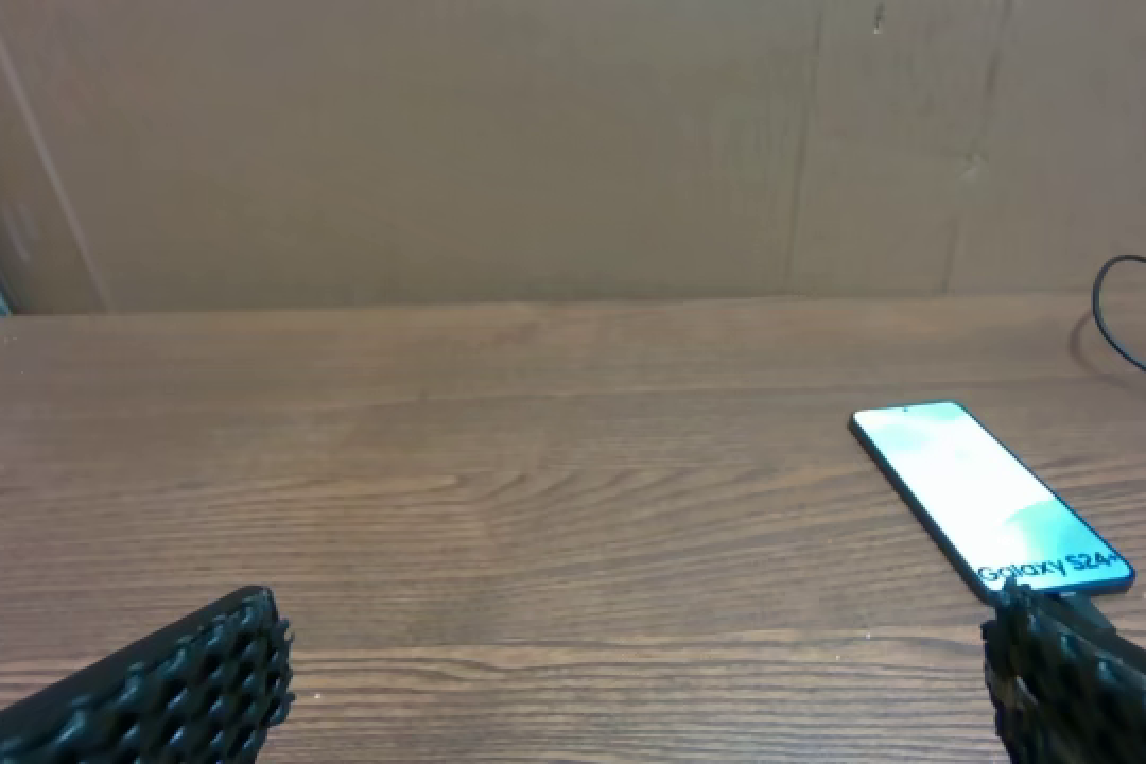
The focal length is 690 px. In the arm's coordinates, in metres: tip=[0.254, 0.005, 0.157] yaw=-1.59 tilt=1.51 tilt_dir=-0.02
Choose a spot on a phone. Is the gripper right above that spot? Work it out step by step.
Phone: at (1004, 527)
Spot straight below the gripper: below the image
Error right in the image: about 0.195 m
Error up in the image: about 0.198 m
Image right, in the arm's axes = (cos(yaw), sin(yaw)) = (cos(-1.59), sin(-1.59)) = (-0.019, -1.000)
Image up, in the arm's axes = (-sin(yaw), cos(yaw)) = (1.000, -0.019)
Move = error right * image right + error up * image up = 0.195 * (-0.019, -1.000) + 0.198 * (1.000, -0.019) = (0.194, -0.199) m
Target = tip + move = (0.254, 0.005) + (0.194, -0.199) = (0.448, -0.194) m
Length of the move = sqrt(0.194^2 + (-0.199)^2) = 0.278 m
Lined up (within 0.02 m)? 0.278 >= 0.02, so no
